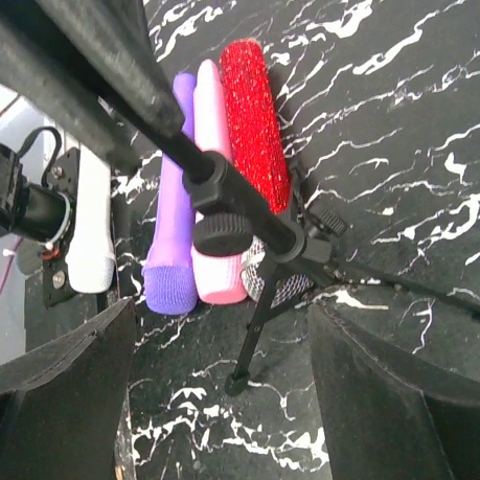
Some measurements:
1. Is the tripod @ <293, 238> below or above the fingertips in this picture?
above
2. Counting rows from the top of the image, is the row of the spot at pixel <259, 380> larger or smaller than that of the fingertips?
larger
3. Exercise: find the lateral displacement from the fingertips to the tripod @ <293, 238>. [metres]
right by 0.034
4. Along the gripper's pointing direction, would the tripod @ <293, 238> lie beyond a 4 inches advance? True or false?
false
